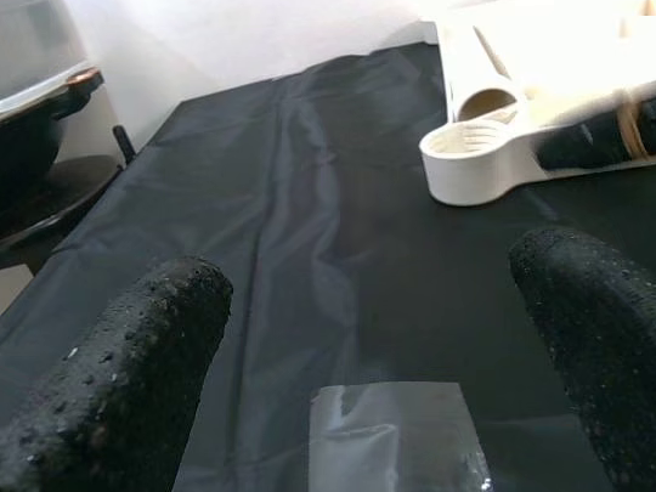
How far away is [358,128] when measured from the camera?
461mm

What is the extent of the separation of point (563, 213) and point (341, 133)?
0.25m

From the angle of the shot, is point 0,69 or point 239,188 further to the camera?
point 0,69

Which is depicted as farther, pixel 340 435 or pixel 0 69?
pixel 0 69

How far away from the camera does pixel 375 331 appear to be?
224mm

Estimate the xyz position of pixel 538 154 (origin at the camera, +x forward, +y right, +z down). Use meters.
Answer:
(0.278, 0.121, -0.052)

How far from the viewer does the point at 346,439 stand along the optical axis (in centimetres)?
18.0

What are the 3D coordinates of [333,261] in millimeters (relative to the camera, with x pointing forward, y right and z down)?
(277, 4, 9)

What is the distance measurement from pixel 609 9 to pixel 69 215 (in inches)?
25.33

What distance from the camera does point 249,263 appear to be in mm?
301

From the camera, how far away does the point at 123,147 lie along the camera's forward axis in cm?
69.0

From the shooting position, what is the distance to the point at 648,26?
47.8cm

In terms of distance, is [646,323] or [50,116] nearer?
[646,323]

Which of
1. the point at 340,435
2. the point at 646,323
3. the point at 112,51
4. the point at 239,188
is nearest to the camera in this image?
the point at 646,323

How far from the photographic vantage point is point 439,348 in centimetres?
20.5

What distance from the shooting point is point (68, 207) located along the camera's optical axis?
22.42 inches

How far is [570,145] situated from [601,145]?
0.055 feet

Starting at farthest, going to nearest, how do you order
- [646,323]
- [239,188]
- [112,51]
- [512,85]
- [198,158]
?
[112,51] > [198,158] > [239,188] > [512,85] > [646,323]

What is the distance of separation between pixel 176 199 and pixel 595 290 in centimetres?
38.8

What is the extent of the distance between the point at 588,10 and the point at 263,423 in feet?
1.88

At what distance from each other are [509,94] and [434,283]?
5.80 inches

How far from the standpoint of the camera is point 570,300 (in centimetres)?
8.1

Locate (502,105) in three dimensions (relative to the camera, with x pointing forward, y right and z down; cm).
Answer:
(31.9, 11.6, -9.3)
